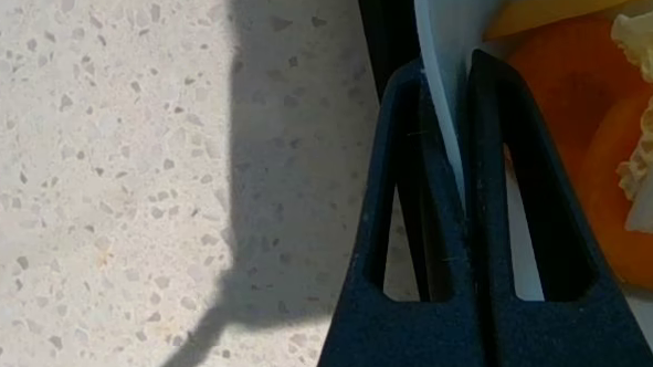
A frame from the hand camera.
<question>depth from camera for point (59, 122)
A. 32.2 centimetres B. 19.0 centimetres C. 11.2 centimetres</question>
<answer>B</answer>
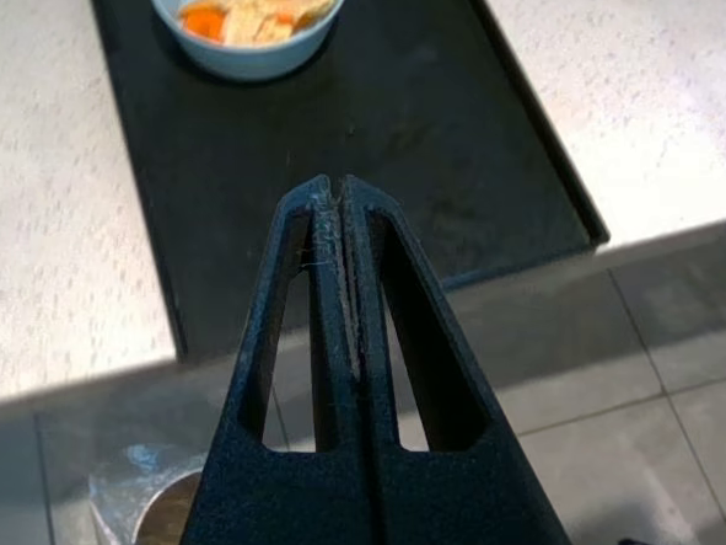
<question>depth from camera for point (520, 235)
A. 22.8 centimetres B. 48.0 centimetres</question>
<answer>B</answer>
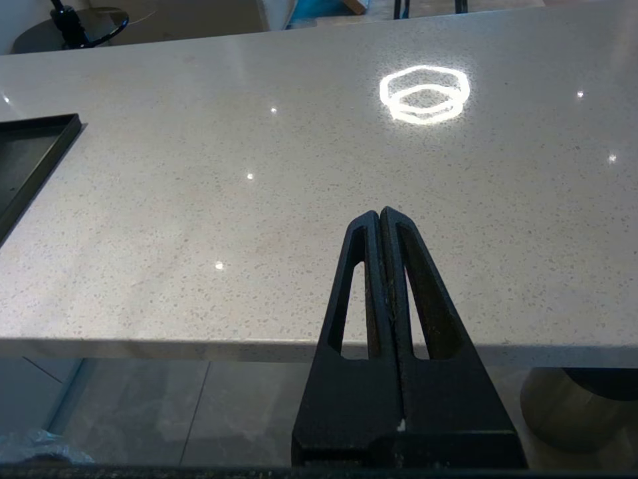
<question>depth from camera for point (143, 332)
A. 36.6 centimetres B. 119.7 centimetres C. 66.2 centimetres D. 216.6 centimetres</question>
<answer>A</answer>
